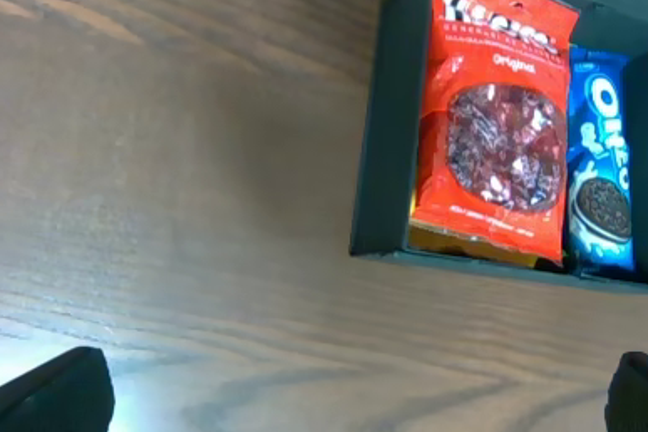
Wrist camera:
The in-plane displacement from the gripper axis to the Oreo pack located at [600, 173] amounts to 6.6in right and 3.3in down.
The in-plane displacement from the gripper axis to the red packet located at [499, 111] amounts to 3.3in right and 1.1in down.
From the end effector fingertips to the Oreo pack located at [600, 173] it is 13.0in.
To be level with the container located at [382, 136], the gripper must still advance 10.0in.
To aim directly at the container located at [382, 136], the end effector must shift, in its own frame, down.
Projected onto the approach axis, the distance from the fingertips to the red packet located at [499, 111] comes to 9.0in.
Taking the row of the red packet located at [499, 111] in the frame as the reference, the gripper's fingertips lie below it.
